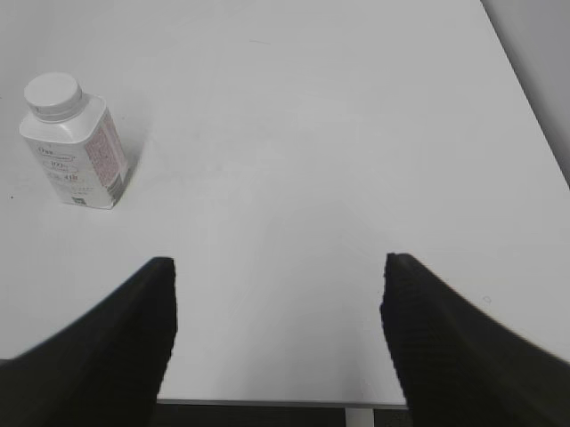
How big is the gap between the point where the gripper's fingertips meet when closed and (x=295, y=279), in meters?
0.266

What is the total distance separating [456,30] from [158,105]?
0.415m

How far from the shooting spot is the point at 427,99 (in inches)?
20.74

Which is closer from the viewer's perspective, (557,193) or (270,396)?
(270,396)

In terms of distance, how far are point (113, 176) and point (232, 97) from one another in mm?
176

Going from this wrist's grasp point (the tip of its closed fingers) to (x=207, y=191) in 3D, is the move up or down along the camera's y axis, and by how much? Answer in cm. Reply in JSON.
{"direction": "up", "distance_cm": 3.1}

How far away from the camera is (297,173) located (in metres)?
0.452

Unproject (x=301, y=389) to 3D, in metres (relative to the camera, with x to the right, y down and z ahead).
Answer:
(0.011, 0.145, 0.331)

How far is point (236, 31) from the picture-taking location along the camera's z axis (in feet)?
1.918

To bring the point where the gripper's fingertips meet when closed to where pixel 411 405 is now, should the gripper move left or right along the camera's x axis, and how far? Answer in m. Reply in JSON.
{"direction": "right", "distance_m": 0.030}

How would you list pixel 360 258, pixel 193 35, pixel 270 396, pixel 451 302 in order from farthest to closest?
pixel 193 35 → pixel 360 258 → pixel 270 396 → pixel 451 302

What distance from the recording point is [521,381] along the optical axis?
65 millimetres

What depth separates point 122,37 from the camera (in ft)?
1.854

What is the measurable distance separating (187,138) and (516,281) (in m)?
0.350

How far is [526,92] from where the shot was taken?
22.64 inches

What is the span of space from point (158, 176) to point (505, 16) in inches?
21.08

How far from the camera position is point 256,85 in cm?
52.6

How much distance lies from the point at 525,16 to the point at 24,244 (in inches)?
25.54

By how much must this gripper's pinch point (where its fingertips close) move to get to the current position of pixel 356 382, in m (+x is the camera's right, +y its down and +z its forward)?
(0.054, 0.116, 0.215)

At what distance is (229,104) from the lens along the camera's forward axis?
1.658ft

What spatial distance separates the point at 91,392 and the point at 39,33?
0.617m

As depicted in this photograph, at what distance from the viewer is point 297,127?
489 millimetres

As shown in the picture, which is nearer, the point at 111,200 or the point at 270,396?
the point at 270,396

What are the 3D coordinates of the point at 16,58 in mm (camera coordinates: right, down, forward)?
(-327, -168, 532)

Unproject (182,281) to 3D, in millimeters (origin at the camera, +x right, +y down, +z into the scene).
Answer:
(-90, 73, 376)

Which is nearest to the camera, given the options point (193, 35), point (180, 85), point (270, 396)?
point (270, 396)

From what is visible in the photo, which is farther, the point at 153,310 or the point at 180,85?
the point at 180,85
